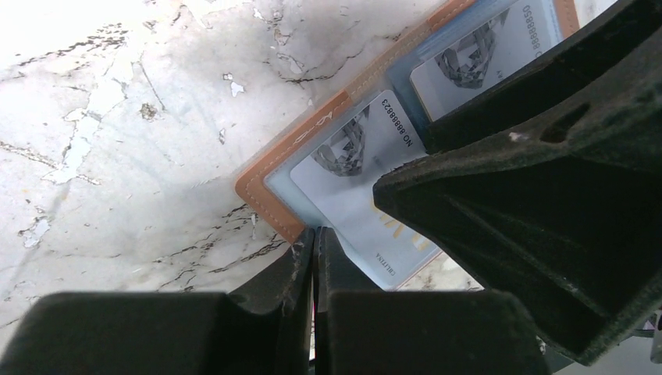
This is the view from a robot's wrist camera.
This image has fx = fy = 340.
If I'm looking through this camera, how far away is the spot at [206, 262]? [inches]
5.7 inches
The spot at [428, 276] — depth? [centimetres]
19.5 centimetres
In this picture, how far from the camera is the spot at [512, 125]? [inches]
4.5 inches
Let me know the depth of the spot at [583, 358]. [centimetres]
8.5 centimetres
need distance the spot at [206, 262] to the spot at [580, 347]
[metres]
0.131 metres
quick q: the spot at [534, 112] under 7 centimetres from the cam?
no
